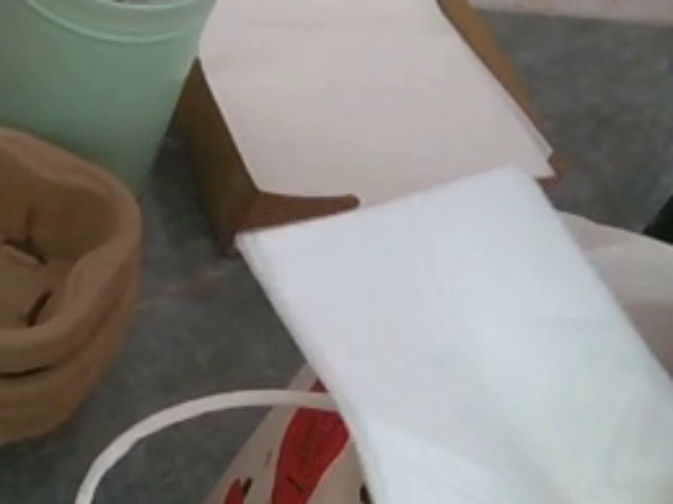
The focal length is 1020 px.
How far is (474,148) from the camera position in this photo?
62.6cm

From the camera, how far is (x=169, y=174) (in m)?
0.589

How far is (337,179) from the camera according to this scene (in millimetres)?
573

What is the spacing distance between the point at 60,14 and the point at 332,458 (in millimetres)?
255

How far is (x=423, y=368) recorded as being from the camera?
22.6cm

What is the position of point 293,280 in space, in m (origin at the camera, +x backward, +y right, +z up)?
(-0.213, -0.009, -0.006)

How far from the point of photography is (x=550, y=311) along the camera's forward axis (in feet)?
0.859

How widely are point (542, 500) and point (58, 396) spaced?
22.4cm

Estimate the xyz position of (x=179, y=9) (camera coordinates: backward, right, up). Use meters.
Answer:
(-0.443, -0.070, 0.108)

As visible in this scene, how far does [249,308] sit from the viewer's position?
0.554m

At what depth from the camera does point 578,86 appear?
31.11 inches

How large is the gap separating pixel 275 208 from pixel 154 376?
0.110m

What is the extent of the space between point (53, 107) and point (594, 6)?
22.03 inches

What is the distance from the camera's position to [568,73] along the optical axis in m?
0.795

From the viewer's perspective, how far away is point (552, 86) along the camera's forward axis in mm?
779

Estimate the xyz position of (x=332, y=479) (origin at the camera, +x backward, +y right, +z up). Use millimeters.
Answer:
(-264, -2, -58)
